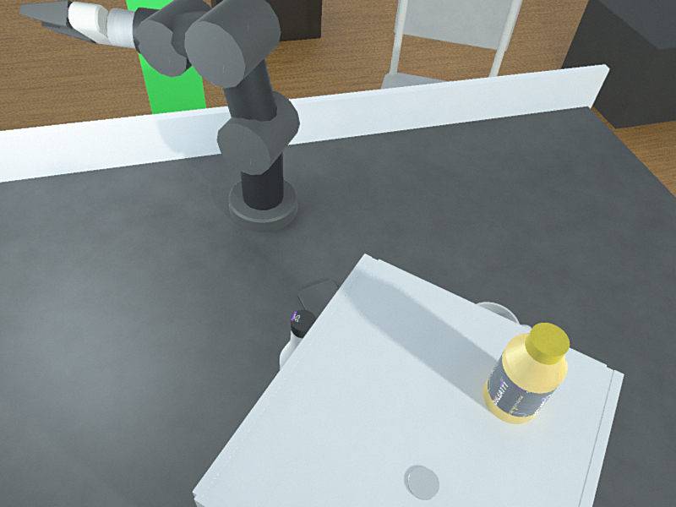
From the lens, the spot at 275,179 is about 999 mm away.
Of the spot at 198,456 and the bottle located at 527,373, the one farther from the camera is the spot at 198,456.
From the viewpoint of this photo, the spot at 305,478 is 439 mm away.
Comparing the coin located at 423,483 with the spot at 388,192, the object at greater depth is the spot at 388,192.
The spot at 129,280 sits 960 mm from the camera.
In the real scene, the bottle located at 527,373 and the coin located at 423,483 are separated by 121 mm, point to point.
From the look of it, the spot at 610,492 is 773 mm from the camera.
